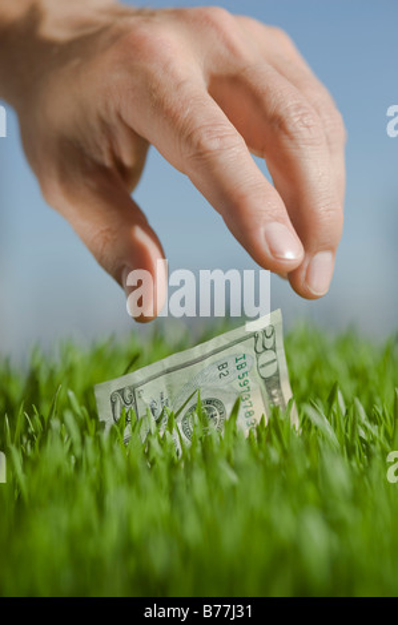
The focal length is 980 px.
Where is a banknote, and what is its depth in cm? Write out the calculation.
Pixel: (206, 379)
Edges: (100, 411), (284, 361)
Size in pixels = √((284 - 100)² + (411 - 361)²) = 191 px
Physical size ≈ 6.3 cm
Depth = focal length × physical size / size in pixels = 980 × 6.3 / 191 = 32.3 cm
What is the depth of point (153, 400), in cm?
31.6
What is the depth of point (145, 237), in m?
0.353
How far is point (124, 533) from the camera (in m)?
0.236
